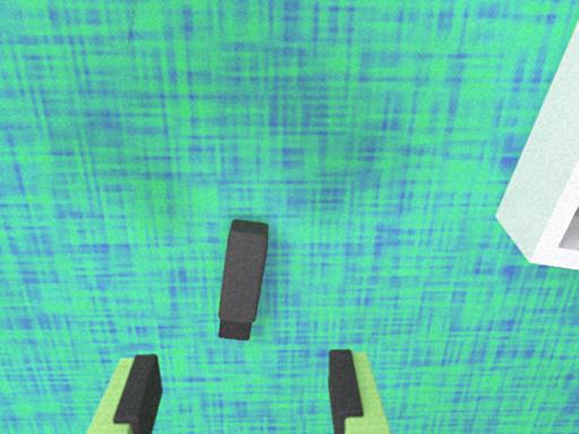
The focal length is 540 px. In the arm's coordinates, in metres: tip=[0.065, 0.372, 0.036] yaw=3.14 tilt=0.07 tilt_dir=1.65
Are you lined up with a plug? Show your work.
Plug: pixel (242, 278)
Where the gripper would land: (251, 257)
Offset right in the image: about -0.004 m
Offset up in the image: about -0.009 m
Image right, in the arm's axes = (cos(yaw), sin(yaw)) = (cos(3.14), sin(3.14)) = (-1.000, 0.002)
Image up, in the arm's axes = (-sin(yaw), cos(yaw)) = (-0.002, -1.000)
Move = offset right * image right + offset up * image up = -0.004 * (-1.000, 0.002) + (-0.009) * (-0.002, -1.000) = (0.004, 0.009) m
Target = tip + move = (0.065, 0.372) + (0.004, 0.009) = (0.069, 0.381) m
Length of the move = sqrt(0.004^2 + 0.009^2) = 0.010 m
Lined up (within 0.02 m)? 0.010 < 0.02, so yes
